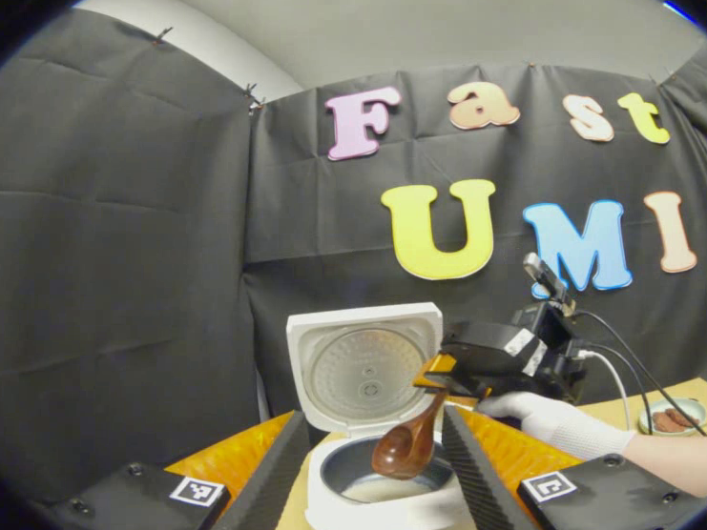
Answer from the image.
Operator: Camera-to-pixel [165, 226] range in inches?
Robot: approx. 30.2 inches
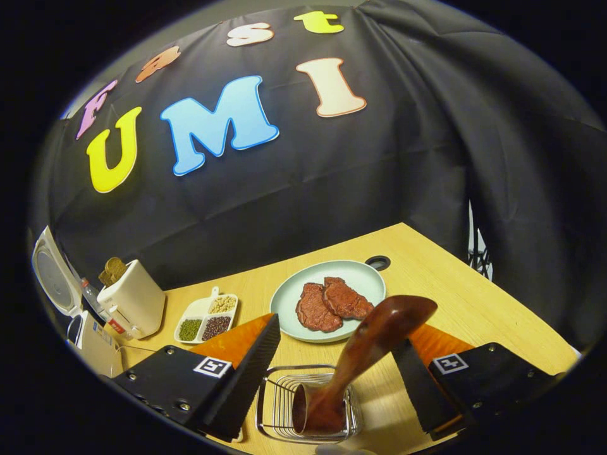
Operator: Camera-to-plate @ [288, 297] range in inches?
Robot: approx. 13.9 inches
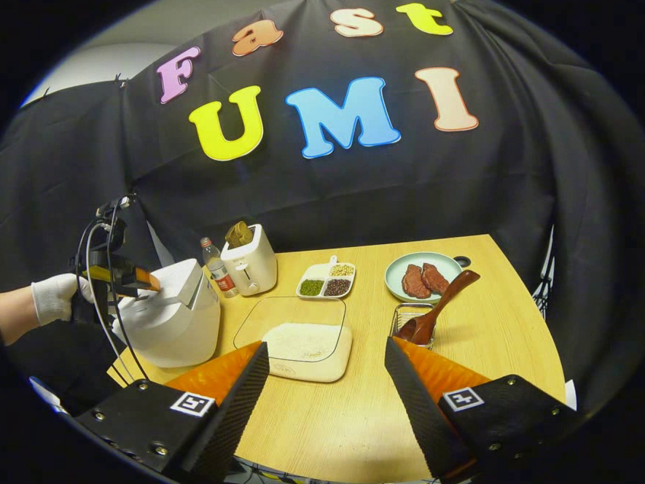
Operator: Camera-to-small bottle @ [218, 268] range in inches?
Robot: approx. 25.7 inches
